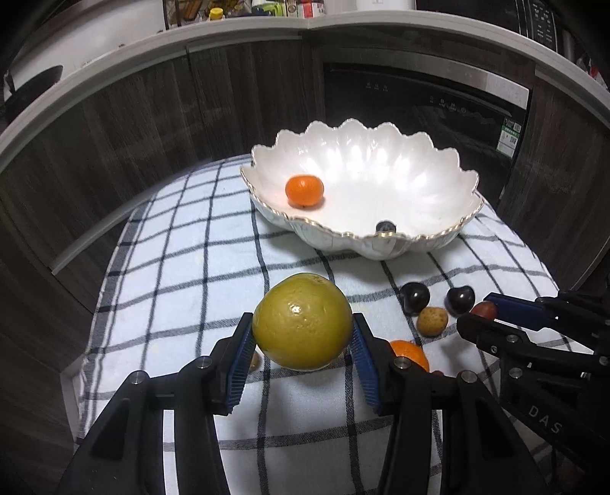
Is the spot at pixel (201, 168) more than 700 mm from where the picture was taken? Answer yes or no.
No.

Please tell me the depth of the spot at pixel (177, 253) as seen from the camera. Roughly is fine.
255 mm.

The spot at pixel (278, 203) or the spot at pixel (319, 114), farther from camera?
The spot at pixel (319, 114).

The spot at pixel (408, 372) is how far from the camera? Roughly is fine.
70 mm.

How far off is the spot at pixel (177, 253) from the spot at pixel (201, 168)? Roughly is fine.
240 mm.

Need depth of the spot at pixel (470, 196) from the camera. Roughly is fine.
204 mm.

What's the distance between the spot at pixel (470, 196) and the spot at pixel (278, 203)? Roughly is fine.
224 mm.

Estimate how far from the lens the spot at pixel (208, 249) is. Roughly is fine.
255 mm.

